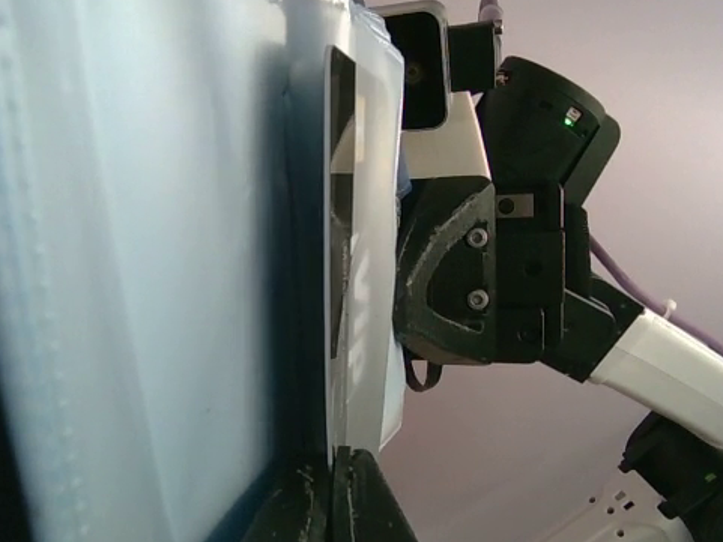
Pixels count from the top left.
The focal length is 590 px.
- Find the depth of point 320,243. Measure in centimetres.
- 9.6 centimetres
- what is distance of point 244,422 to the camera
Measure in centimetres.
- 8.6 centimetres
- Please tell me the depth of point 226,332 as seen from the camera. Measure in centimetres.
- 8.1 centimetres
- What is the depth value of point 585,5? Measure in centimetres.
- 73.0 centimetres
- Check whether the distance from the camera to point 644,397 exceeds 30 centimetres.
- yes
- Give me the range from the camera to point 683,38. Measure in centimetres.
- 71.7 centimetres
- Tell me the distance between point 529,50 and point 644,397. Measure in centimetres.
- 50.5 centimetres
